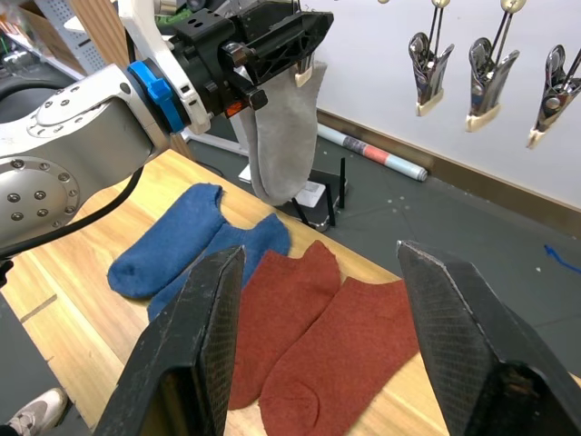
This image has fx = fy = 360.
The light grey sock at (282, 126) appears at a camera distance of 349 millimetres.
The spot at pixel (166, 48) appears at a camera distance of 206 millimetres.
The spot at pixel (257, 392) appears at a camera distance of 311 millimetres.
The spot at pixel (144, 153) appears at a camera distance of 226 millimetres.
